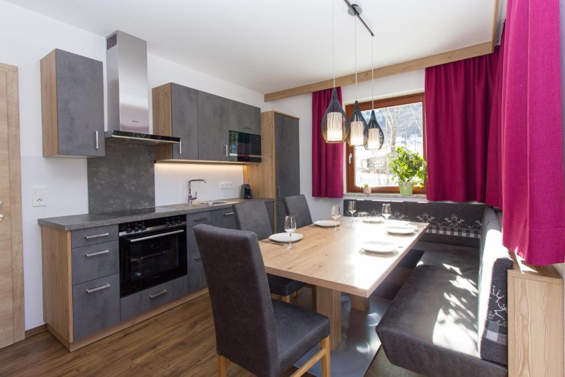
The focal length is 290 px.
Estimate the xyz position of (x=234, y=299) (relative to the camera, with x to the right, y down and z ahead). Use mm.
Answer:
(-211, 486, 1246)

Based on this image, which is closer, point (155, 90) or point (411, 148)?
point (155, 90)

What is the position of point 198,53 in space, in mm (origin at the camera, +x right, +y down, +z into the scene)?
(-926, -1492, 3166)

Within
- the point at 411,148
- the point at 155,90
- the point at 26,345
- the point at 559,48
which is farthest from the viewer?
the point at 411,148

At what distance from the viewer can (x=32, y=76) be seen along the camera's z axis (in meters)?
2.31

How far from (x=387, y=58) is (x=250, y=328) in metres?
3.38

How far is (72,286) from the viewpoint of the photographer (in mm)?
2039

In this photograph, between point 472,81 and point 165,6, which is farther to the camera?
point 472,81

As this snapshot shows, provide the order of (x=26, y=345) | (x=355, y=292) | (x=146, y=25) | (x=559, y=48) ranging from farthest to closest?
(x=146, y=25)
(x=26, y=345)
(x=355, y=292)
(x=559, y=48)

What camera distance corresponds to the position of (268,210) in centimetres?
394

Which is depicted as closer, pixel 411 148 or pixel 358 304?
pixel 358 304

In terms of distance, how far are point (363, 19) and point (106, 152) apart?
267 cm

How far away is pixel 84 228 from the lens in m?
2.09

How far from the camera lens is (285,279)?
2117mm

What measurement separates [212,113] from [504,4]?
2916 mm

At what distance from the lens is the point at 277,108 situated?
487 cm

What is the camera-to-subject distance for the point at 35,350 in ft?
6.83

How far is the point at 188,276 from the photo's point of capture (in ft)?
9.36

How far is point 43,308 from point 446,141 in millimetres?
4281

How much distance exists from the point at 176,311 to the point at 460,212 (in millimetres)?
3117

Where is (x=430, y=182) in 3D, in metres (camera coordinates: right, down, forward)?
(1.76, -0.07, 3.41)

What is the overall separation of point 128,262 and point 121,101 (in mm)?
1462

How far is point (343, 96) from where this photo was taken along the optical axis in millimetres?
4156
